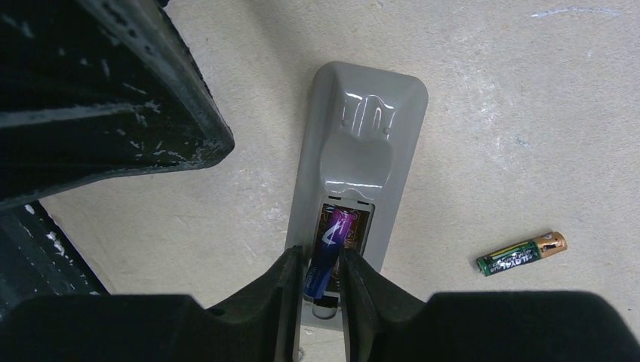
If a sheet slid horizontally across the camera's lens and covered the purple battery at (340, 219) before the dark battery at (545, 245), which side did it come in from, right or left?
left
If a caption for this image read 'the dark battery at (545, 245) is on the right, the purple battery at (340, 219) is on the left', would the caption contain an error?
no
